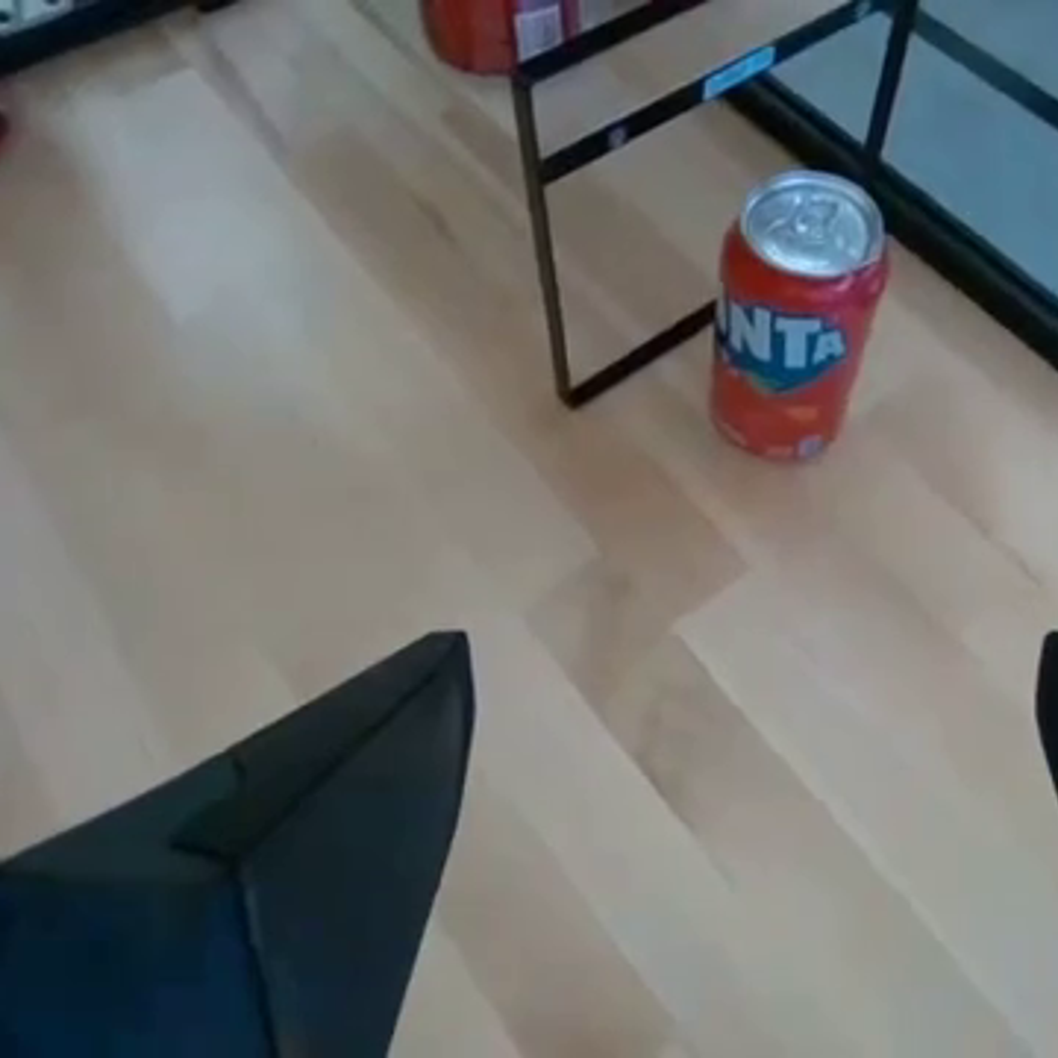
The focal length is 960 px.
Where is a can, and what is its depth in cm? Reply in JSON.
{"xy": [803, 248], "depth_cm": 35.5}
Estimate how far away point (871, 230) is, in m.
0.360
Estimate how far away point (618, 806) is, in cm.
37.3
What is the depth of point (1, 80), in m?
0.579
